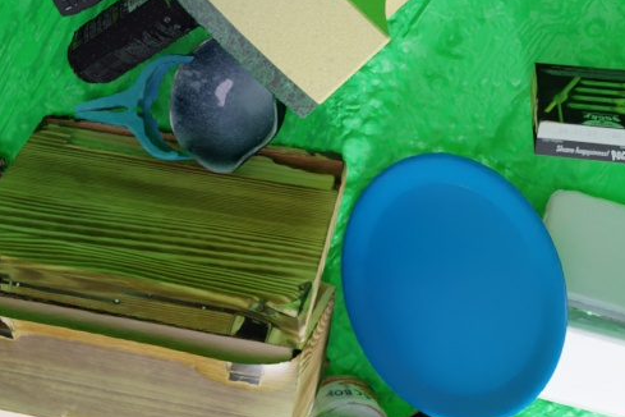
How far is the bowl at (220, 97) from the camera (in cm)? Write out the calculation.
Endpoints: (177, 68), (263, 147)
Real size ≈ 9.6 cm
Size in the image = sqrt((263 - 177)^2 + (147 - 68)^2) = 117 px
Focal length ≈ 1170 px
Depth = focal length * real size / size in the image = 1170 * 9.6 / 117 = 96.0 cm
